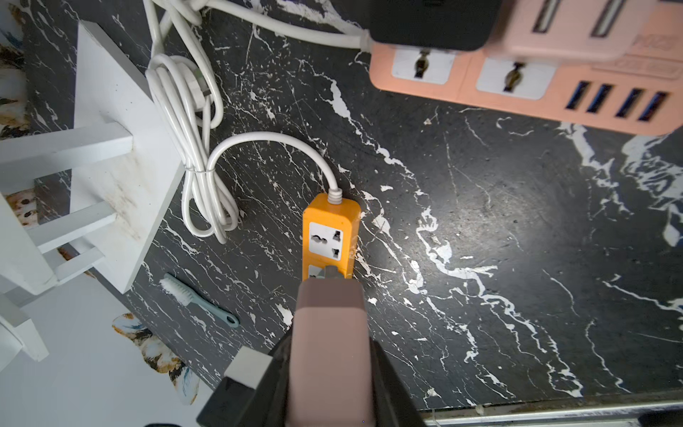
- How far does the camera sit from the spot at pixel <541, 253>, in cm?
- 19.3 centimetres
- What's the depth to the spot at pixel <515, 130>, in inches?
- 6.5 inches
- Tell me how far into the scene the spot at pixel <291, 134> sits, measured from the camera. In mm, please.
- 226 millimetres
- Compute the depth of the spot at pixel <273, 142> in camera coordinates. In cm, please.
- 23.6 centimetres
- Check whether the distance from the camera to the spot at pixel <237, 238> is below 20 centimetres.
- No
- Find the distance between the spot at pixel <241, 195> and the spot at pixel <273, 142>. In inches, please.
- 3.2 inches
